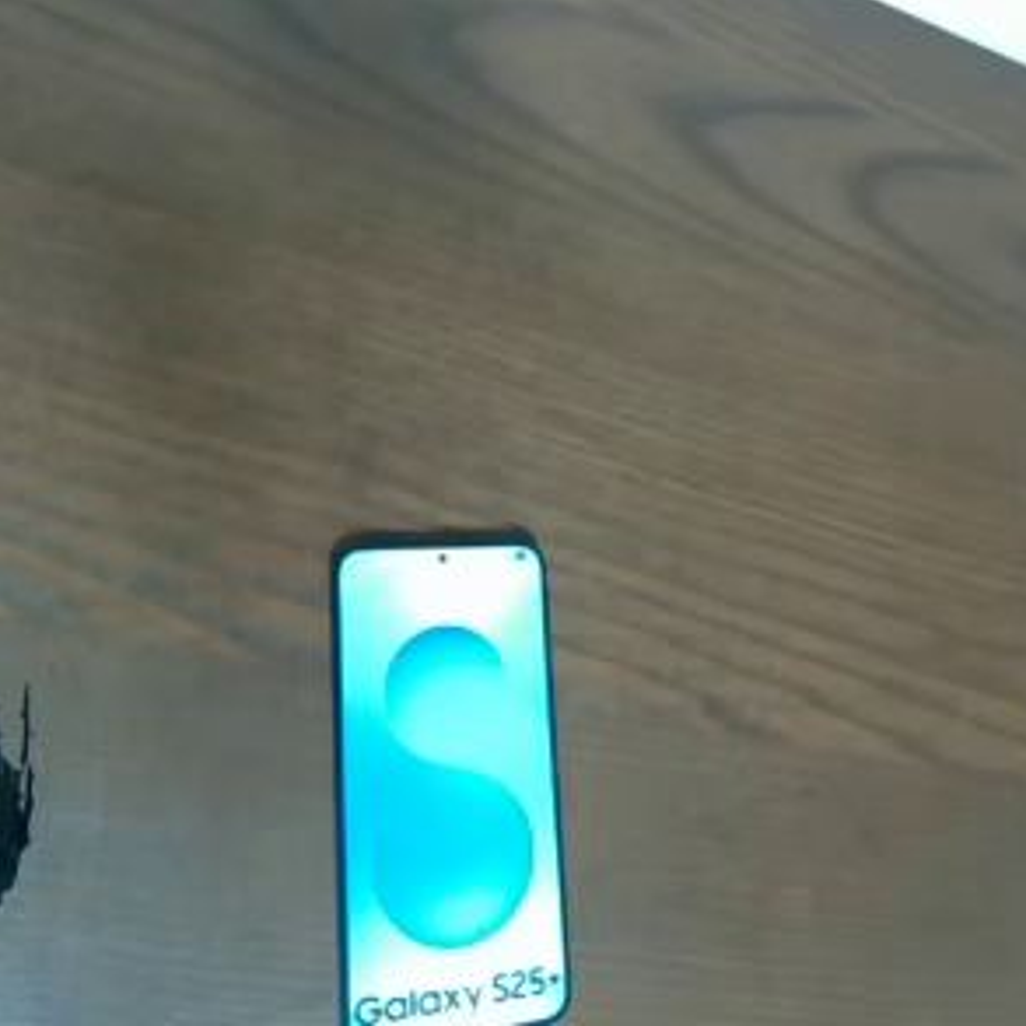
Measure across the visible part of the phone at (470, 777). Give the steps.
Real size ≈ 7.3 cm
Opposite edges: (339, 781), (556, 776)
Size in the image = √((556 − 339)² + (781 − 776)²) = 217 px
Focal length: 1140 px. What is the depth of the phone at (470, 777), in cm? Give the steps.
Distance = focal length × real size ÷ size in the image = 1140 × 7.3 ÷ 217 = 38.4 cm
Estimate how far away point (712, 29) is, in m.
0.502
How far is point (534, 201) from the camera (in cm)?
44.7
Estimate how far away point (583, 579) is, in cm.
41.8
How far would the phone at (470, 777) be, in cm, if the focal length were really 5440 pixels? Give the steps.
Distance = focal length × real size ÷ size in the image = 5440 × 7.3 ÷ 217 = 183.0 cm
